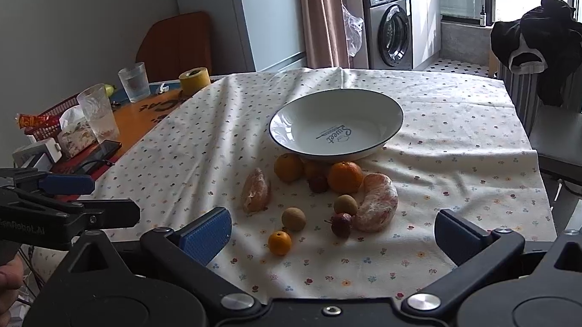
Horizontal centring requires the yellow tape roll to move toward the right.
Moving the yellow tape roll over to the small orange fruit at (x=288, y=167) requires a horizontal shift in the frame to the right.
Carrying the white bowl at (x=347, y=123) to the yellow tape roll means a horizontal move to the left in the frame.
camera-frame move from the dark fruit at (x=318, y=184) to the small orange fruit at (x=288, y=167): 40 mm left, 20 mm up and 16 mm forward
The depth of the yellow tape roll relative to the small orange fruit at (x=288, y=167), from the camera's perspective: farther.
the on-screen vertical direction for getting the dark fruit at (x=318, y=184) to the yellow tape roll is up
